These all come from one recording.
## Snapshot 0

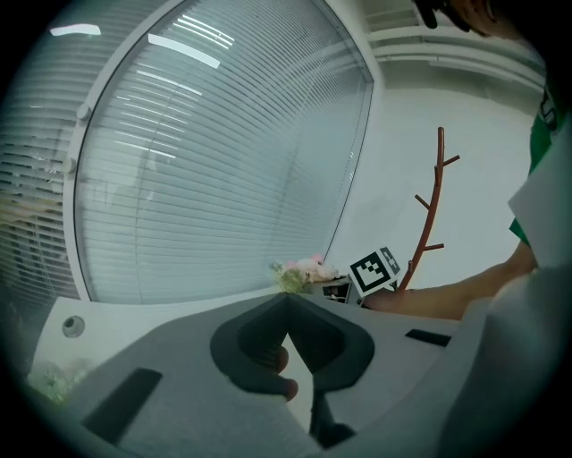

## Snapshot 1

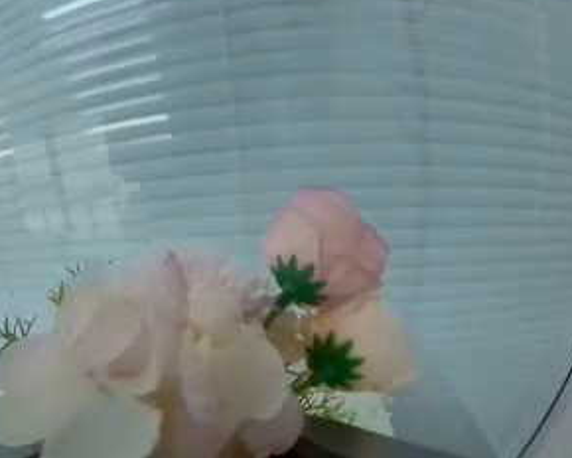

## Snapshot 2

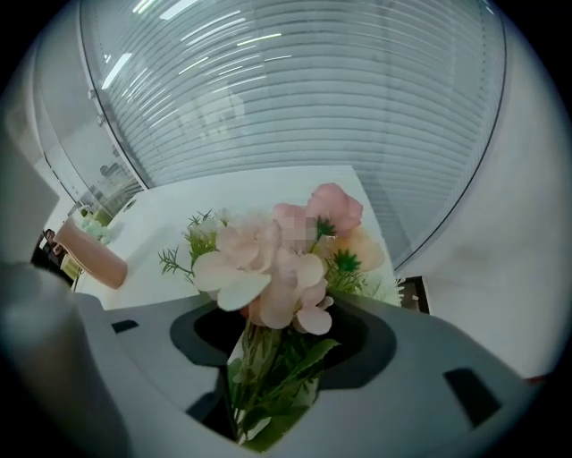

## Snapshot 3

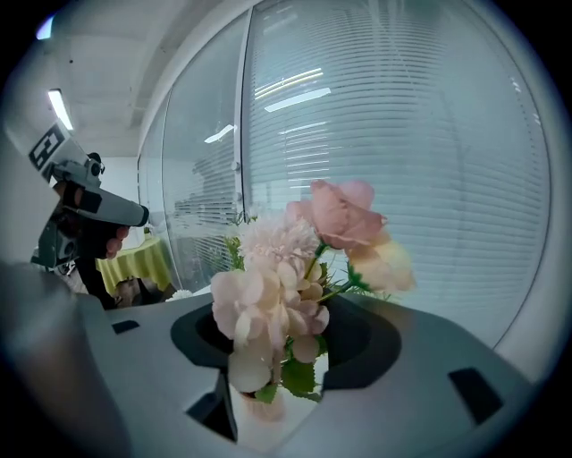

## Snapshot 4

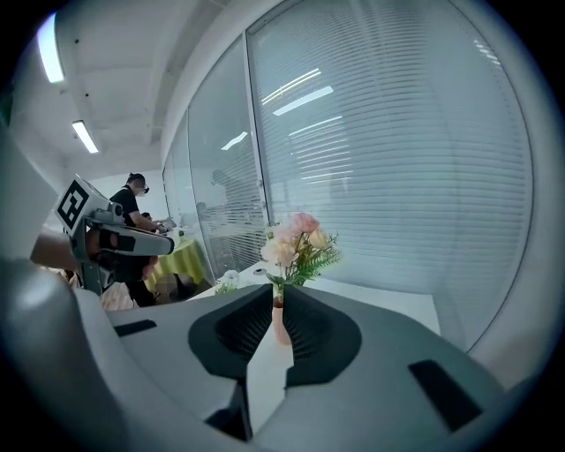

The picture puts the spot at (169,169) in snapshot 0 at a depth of 23.5cm.
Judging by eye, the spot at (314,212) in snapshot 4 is 51.2cm from the camera.
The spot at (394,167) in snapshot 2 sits 24.7cm from the camera.
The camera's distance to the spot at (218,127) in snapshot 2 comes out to 23.9cm.
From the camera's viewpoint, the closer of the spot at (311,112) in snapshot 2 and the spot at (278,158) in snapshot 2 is the spot at (311,112) in snapshot 2.
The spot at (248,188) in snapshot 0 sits 38.2cm from the camera.
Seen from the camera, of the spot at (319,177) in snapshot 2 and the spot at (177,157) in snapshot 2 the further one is the spot at (177,157) in snapshot 2.
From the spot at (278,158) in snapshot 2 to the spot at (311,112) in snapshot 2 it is 11.8cm.
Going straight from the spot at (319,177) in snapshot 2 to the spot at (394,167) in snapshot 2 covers 18.9cm.
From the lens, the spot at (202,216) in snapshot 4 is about 127.9cm away.
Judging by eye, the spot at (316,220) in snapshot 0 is 66.5cm from the camera.
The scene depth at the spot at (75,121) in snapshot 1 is 26.8cm.
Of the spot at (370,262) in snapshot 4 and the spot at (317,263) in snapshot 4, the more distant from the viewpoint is the spot at (370,262) in snapshot 4.
